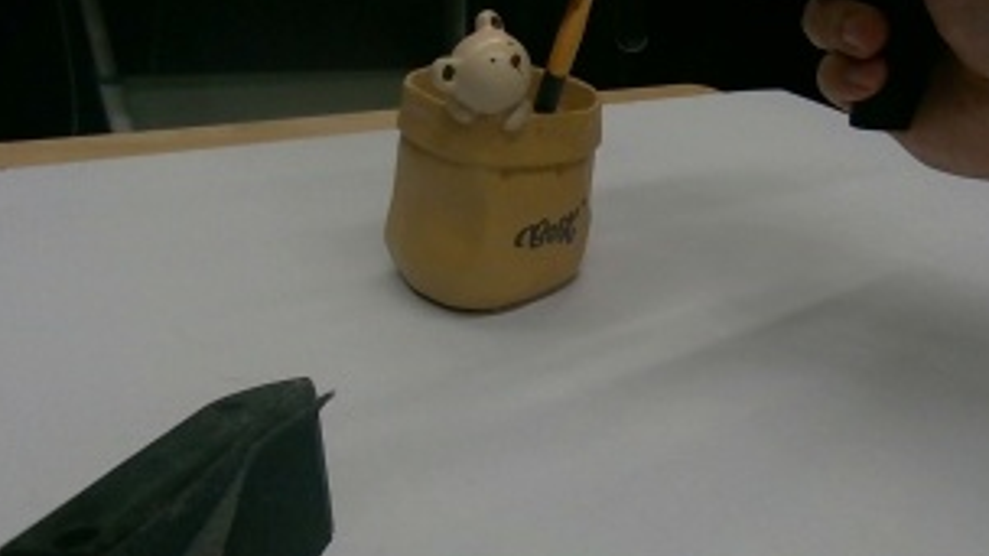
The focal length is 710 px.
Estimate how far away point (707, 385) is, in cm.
26.3
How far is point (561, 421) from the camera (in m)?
0.236
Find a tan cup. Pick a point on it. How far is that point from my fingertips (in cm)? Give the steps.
Where the fingertips would meet: pixel (662, 418), depth ≈ 11.4 cm
Tan cup: pixel (492, 209), depth ≈ 25.6 cm
Ahead = object depth - fingertip depth = 25.6 - 11.4 = 14.2 cm
Right of the fingertips ≈ -4.9 cm
Down from the fingertips ≈ -6.6 cm
Straight-line distance = sqrt(ahead^2 + right^2 + down^2) = sqrt(14.2^2 + (-4.9)^2 + (-6.6)^2) = 16.4 cm
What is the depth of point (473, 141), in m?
0.243
